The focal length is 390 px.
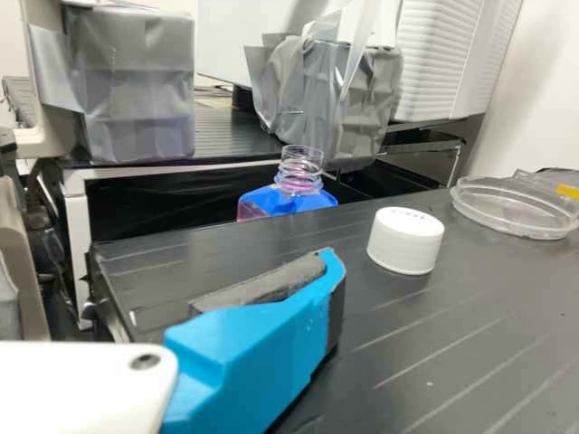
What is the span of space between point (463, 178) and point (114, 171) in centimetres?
30.8

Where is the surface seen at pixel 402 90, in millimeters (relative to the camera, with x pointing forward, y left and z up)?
(445, -126, 142)

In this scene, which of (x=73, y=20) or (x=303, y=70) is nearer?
(x=73, y=20)

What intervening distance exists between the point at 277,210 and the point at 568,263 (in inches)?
7.93

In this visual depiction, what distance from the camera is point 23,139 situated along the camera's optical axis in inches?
11.48

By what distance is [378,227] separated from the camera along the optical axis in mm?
228

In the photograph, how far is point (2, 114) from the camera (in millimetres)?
829

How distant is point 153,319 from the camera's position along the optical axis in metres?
0.162

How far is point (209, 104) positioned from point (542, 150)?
0.556 m

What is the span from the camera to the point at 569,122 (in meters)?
0.625

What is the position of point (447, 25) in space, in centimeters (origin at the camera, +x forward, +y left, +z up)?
(43.7, -17.3, 21.1)

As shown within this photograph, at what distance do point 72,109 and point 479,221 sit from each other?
0.318 metres

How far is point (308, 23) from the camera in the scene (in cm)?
49.5

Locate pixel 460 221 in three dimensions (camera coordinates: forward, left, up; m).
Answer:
(0.312, -0.134, -0.003)

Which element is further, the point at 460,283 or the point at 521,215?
the point at 521,215

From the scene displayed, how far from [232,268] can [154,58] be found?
0.193 m

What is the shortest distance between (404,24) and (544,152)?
15.18 inches

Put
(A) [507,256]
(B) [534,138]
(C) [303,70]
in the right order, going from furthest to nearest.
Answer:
(B) [534,138], (C) [303,70], (A) [507,256]

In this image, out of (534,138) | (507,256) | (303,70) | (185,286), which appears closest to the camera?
(185,286)

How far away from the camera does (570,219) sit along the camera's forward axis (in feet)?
1.014

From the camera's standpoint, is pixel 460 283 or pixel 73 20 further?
pixel 73 20

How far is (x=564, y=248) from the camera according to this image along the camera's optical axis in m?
0.288

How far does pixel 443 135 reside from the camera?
0.645 metres
